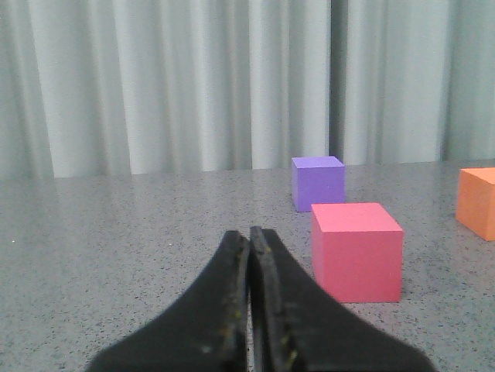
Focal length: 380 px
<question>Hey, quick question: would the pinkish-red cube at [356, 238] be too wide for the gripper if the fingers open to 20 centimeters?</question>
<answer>No</answer>
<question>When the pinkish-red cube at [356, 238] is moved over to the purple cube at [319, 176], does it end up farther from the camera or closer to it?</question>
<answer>Farther</answer>
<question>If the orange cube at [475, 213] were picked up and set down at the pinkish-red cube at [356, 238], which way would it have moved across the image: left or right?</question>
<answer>Left</answer>
